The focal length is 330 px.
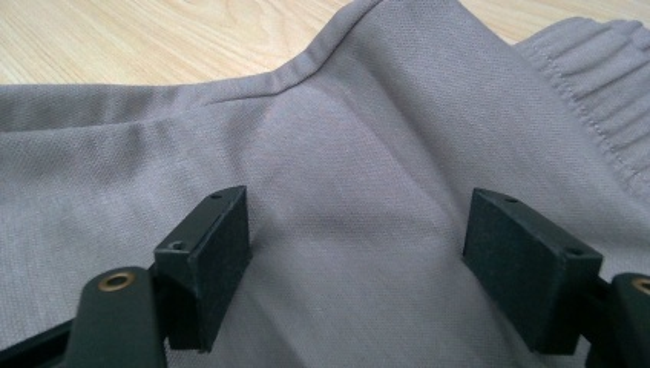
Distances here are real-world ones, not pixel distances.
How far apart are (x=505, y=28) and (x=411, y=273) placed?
0.470 feet

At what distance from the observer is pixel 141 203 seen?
0.116 metres

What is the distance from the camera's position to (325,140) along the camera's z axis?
125 mm

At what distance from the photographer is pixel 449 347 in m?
0.091

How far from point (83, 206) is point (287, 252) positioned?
7.3 centimetres

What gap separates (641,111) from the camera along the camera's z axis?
0.132 metres

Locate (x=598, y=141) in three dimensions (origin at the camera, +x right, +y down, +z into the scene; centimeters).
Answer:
(10.7, -1.6, 12.9)

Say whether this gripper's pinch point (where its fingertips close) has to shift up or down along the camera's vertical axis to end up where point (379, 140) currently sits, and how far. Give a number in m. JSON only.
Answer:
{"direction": "up", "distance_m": 0.023}

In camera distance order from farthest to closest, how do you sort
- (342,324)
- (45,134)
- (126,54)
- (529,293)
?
(126,54)
(45,134)
(342,324)
(529,293)

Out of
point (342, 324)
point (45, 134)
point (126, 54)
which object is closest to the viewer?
point (342, 324)

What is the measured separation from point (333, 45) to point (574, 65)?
0.102 m

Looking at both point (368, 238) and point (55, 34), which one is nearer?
point (368, 238)

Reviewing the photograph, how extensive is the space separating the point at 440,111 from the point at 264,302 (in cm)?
8.7

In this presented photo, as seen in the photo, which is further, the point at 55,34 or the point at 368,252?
the point at 55,34

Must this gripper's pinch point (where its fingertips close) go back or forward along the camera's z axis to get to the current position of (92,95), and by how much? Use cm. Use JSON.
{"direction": "forward", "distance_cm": 2.0}

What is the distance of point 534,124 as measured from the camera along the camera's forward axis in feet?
0.388

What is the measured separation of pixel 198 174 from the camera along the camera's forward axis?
11.9 cm

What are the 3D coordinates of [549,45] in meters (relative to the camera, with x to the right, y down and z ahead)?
(0.100, -0.062, 0.147)

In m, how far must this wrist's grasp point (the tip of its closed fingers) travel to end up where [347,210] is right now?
0.003

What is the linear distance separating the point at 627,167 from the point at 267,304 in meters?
0.136

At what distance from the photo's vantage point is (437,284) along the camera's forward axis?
10.0 cm

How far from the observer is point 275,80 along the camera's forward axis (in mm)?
141

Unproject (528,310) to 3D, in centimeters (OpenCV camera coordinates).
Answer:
(4.6, 2.9, 7.5)

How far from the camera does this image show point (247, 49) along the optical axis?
0.161 meters

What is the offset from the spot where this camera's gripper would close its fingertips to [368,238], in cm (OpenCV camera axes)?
(0.6, 1.2, 0.0)

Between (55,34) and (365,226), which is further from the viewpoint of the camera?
(55,34)
